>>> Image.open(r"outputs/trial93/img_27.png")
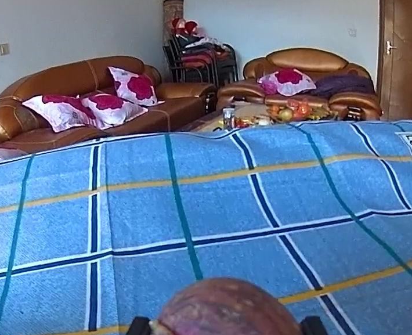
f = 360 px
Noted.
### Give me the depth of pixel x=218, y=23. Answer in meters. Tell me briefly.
Maybe 4.14 m.

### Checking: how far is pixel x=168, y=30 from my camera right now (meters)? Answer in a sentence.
It's about 4.09 m away.

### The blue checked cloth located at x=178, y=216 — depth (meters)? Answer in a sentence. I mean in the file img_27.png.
It's 0.31 m away.

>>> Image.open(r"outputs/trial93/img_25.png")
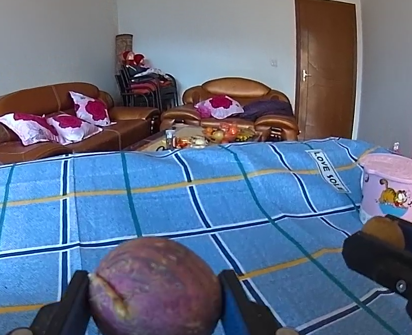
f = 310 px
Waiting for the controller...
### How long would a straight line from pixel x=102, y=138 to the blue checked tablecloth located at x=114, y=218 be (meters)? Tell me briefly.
approx 2.33 m

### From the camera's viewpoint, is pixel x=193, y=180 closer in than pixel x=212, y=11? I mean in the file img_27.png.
Yes

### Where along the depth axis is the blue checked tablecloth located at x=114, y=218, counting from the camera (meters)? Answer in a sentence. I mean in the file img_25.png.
I'd say 0.32 m.

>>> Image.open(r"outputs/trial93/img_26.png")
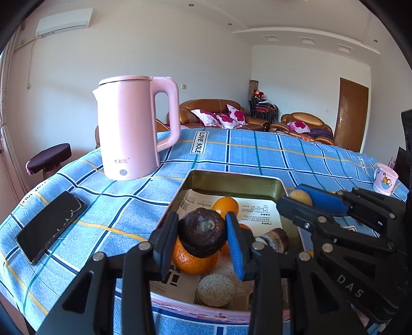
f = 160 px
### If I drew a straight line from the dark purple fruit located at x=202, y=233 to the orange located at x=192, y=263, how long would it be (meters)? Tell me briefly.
0.05 m or so.

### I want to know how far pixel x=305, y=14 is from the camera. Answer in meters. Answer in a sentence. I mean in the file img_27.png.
It's 3.75 m away.

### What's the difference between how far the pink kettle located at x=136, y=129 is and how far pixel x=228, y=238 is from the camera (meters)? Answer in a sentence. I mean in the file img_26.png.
That's about 0.18 m.

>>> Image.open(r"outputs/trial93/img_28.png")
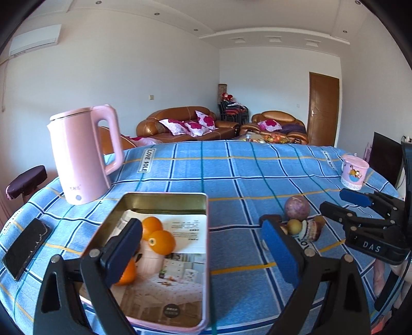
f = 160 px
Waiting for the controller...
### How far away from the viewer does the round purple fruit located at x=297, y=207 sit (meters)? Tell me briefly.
Maybe 0.22 m.

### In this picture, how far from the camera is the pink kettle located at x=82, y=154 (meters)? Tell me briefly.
About 0.27 m from the camera.

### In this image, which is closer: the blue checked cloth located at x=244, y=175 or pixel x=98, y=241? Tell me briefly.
Looks like pixel x=98, y=241.

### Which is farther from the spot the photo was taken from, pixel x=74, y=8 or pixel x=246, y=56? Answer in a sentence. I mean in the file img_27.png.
Pixel x=246, y=56 is further.

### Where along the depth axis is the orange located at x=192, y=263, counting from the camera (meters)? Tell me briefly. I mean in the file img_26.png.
Close to 0.13 m.

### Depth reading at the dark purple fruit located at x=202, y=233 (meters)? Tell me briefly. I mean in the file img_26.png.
0.10 m.

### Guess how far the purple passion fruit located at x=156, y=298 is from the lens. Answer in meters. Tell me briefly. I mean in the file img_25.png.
Approximately 0.09 m.

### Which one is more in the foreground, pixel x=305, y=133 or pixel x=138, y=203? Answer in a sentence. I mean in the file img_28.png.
Pixel x=138, y=203 is closer to the camera.

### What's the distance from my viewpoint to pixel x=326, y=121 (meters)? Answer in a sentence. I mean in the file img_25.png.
It's about 4.04 m away.

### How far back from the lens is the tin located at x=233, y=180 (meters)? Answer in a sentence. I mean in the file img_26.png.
Its depth is about 0.25 m.

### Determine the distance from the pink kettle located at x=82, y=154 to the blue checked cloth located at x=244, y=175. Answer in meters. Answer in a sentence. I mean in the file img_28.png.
It's about 0.39 m.

